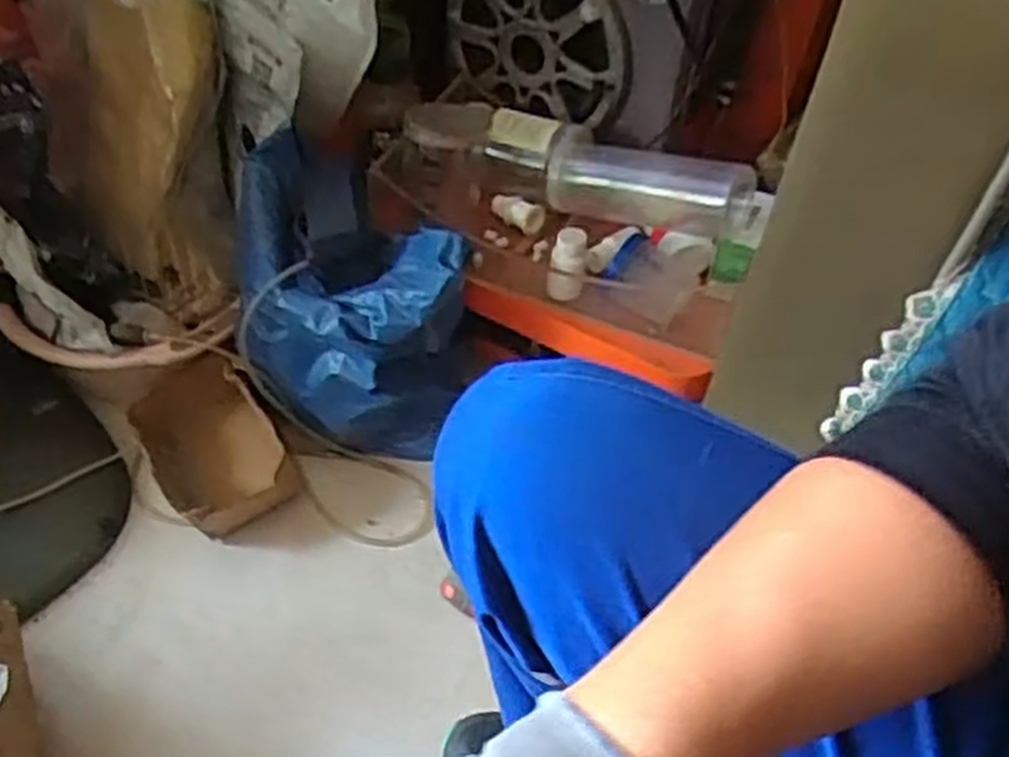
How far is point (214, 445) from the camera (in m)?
0.939
